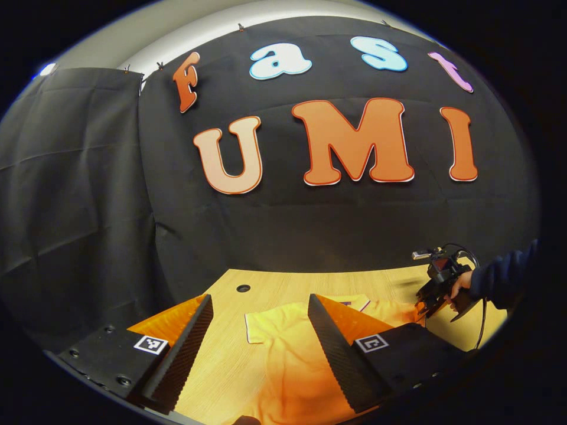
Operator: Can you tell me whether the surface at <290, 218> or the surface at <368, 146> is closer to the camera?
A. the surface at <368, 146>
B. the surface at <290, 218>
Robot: A.
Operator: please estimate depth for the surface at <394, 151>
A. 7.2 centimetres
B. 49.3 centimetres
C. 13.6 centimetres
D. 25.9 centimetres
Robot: B.
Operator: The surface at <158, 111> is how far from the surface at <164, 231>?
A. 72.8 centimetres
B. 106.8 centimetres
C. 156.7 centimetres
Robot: A.
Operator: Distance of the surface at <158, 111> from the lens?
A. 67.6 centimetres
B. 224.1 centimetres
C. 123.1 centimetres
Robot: A.
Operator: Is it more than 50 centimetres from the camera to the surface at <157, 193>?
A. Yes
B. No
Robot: A.
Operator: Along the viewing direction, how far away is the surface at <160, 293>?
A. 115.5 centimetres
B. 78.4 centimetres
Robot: B.
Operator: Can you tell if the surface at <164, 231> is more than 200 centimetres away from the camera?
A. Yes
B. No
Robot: B.
